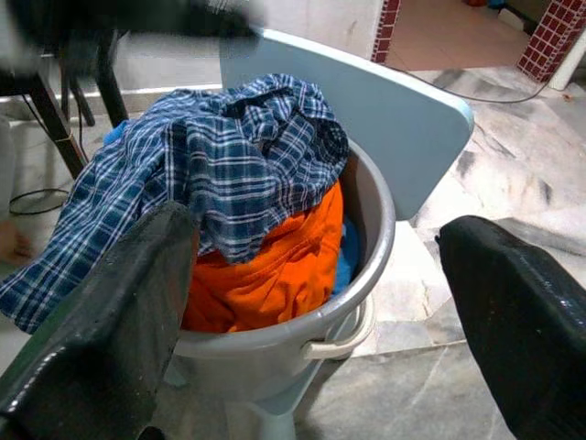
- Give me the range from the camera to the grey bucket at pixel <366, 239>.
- 43 centimeters.
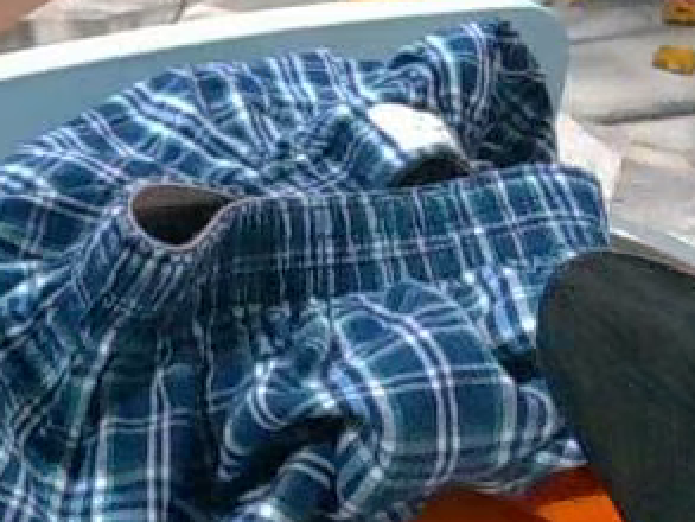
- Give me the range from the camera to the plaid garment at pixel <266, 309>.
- 28 centimeters.
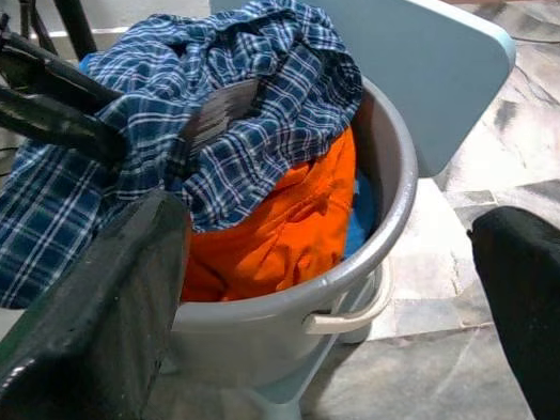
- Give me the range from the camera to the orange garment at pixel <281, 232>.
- 34 centimeters.
